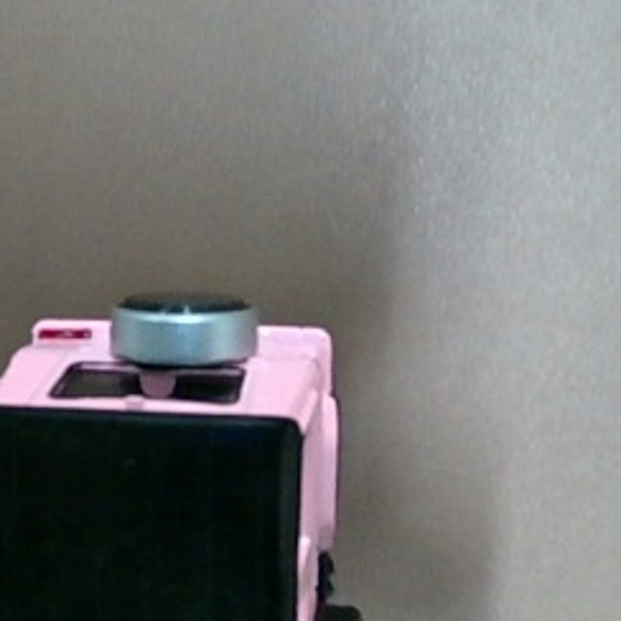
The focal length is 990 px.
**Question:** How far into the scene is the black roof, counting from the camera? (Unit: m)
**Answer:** roughly 0.122 metres

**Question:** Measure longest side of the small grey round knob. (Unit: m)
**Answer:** roughly 0.019 metres

